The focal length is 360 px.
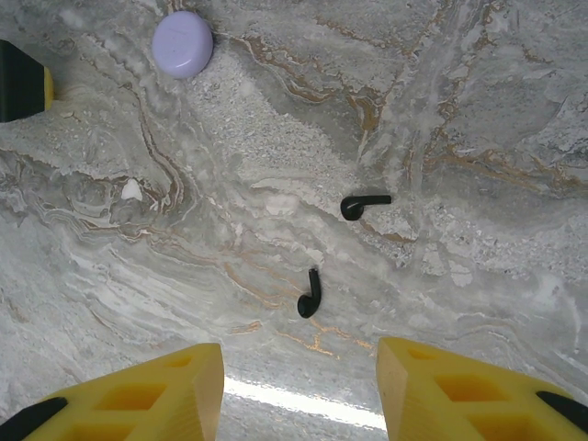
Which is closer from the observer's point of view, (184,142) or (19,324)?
(184,142)

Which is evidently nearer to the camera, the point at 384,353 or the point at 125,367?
the point at 384,353

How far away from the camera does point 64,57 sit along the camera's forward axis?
0.33m

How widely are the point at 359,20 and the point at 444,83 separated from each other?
0.242ft

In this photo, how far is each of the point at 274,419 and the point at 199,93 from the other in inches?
9.81

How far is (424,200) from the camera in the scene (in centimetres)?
22.6

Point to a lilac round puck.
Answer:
[182, 43]

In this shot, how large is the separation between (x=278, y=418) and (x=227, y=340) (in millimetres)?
65

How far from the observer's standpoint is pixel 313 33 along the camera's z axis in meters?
0.26

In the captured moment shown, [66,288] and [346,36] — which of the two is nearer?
[346,36]

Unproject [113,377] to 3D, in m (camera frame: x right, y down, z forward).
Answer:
(-0.037, 0.032, 0.072)

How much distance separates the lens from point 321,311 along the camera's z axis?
24.3 centimetres

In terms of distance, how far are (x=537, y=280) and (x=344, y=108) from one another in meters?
0.16

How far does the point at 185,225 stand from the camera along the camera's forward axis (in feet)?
0.92

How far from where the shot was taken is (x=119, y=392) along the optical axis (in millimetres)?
70

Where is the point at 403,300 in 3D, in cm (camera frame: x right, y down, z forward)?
(6.9, 5.1, 22.7)

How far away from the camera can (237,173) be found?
268 mm

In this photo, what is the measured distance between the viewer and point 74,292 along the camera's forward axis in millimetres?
311
